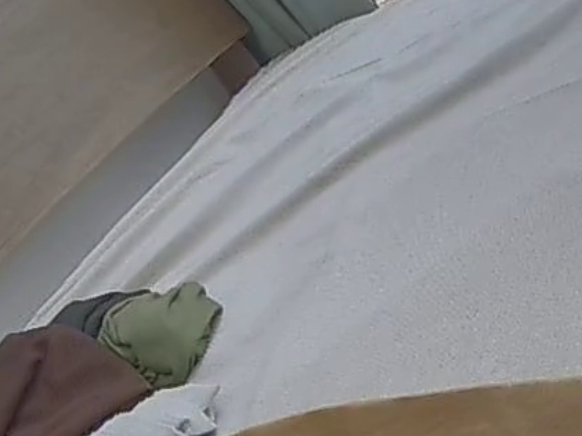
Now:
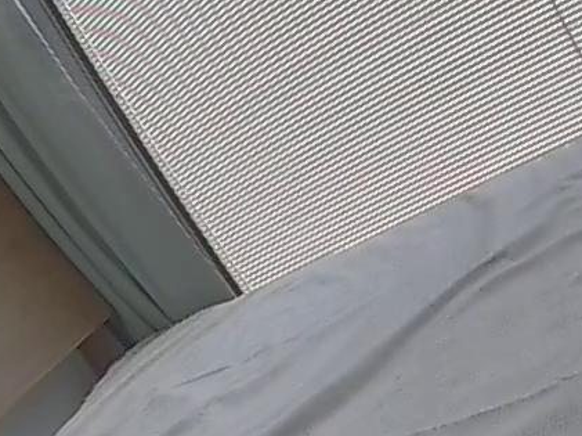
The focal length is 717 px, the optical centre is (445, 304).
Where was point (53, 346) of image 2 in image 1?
[192, 57]
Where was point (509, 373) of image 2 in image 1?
out of view
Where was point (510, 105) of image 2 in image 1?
out of view
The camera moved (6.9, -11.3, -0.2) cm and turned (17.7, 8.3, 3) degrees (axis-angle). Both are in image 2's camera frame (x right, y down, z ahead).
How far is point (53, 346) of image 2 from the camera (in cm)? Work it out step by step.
Same point in image 1: (192, 57)
Lens distortion: too large to triangulate
Depth: about 126.0 cm
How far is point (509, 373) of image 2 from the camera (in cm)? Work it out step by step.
Same point in image 1: out of view, so can't triangulate
Depth: about 54.8 cm
